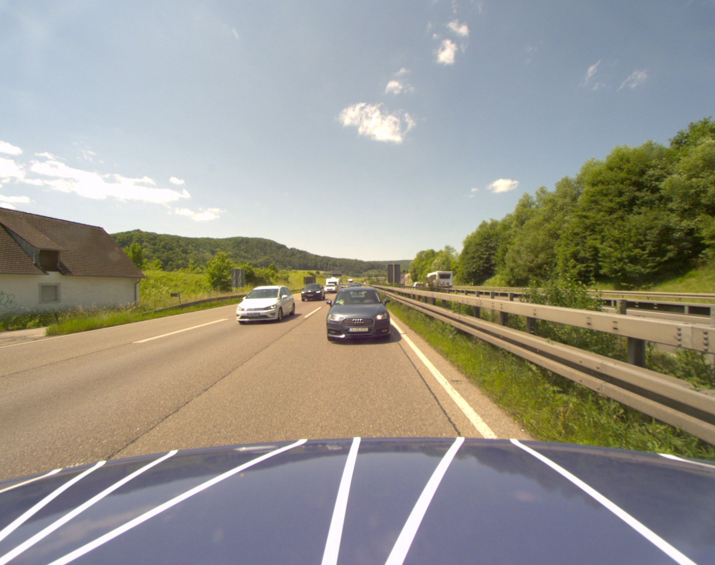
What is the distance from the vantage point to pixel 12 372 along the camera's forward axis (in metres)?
6.65

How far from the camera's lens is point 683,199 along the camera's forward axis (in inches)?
1002

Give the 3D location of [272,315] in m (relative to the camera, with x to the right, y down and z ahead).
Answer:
(-3.42, 1.33, 12.32)

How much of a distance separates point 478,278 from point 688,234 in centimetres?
3575

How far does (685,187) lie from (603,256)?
720cm

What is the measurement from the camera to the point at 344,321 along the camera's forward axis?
7536 mm

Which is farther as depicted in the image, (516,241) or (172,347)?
(516,241)

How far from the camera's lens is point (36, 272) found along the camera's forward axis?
17.7 meters

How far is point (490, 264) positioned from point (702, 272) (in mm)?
36476

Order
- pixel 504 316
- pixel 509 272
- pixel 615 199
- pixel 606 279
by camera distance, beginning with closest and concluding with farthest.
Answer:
pixel 504 316, pixel 615 199, pixel 606 279, pixel 509 272

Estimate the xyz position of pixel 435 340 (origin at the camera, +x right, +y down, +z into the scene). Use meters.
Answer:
(1.92, 1.44, 7.49)

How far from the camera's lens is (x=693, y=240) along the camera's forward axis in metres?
24.6

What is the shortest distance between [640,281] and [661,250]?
3.07 metres

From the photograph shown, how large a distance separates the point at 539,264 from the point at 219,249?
41.9 m

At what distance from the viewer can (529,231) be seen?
45.1 metres

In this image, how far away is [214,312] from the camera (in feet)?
65.8

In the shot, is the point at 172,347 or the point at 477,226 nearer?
the point at 172,347

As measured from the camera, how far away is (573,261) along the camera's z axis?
32924mm

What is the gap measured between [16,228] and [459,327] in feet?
86.0

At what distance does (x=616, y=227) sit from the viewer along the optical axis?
28.4 metres

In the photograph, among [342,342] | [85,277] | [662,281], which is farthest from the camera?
[662,281]

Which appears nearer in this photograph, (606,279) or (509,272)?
(606,279)

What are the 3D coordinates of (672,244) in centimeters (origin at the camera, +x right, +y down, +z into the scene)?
(2746, -324, 2669)
